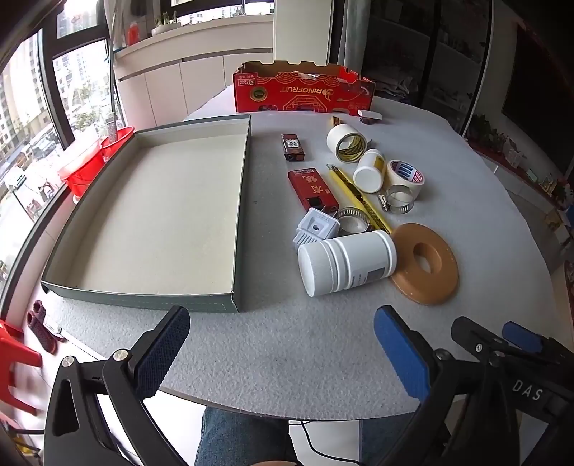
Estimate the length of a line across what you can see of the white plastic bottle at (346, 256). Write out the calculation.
Physical size ≈ 3.6 cm
Endpoints: (342, 236), (353, 286)
Apparent size = √((353 − 342)² + (286 − 236)²) = 51 px
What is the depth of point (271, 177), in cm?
24.9
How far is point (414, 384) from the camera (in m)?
0.061
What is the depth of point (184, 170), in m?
0.251
